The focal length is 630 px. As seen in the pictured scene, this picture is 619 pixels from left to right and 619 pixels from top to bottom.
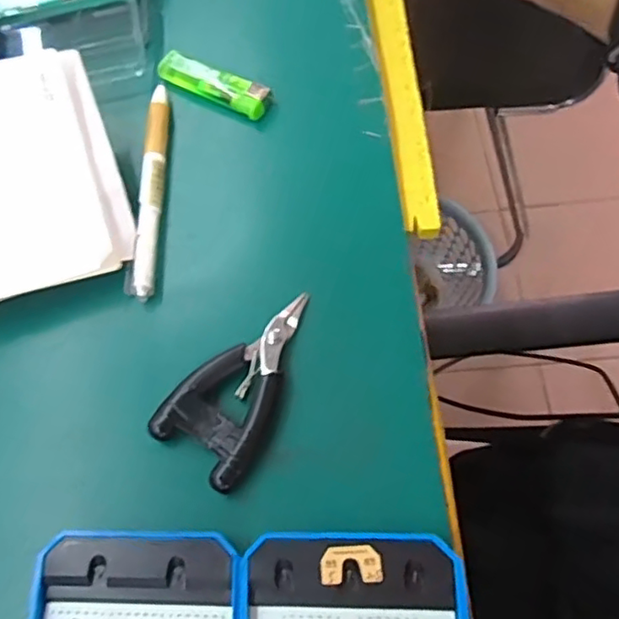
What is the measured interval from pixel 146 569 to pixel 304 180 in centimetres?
20.8

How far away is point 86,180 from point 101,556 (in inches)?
7.32

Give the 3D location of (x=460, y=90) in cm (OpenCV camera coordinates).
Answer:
(18.7, -27.4, 81.9)

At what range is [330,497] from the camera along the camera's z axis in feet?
0.897

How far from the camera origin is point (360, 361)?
0.307 metres

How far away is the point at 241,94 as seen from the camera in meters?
0.357

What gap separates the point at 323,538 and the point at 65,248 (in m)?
0.189

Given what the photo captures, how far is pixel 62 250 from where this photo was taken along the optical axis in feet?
1.026

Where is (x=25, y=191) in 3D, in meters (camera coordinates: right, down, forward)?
(-0.149, -0.062, 0.320)

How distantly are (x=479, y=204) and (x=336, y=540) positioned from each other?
1067 millimetres

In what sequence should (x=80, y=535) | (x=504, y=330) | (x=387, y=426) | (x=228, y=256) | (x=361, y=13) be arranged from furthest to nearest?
(x=504, y=330) → (x=361, y=13) → (x=228, y=256) → (x=387, y=426) → (x=80, y=535)

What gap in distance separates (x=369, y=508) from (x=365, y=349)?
0.247 ft

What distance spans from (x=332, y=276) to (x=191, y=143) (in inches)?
4.80

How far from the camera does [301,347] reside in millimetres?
306

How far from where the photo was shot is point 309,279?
0.316 m

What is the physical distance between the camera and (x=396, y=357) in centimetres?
30.8

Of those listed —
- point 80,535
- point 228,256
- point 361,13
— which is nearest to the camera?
point 80,535

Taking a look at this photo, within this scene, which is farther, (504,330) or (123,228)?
(504,330)

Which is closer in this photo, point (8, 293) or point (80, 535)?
point (80, 535)

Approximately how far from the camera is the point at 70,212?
1.043 feet

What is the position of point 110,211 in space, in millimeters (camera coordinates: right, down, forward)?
(-105, -51, 323)

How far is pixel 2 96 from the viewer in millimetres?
324
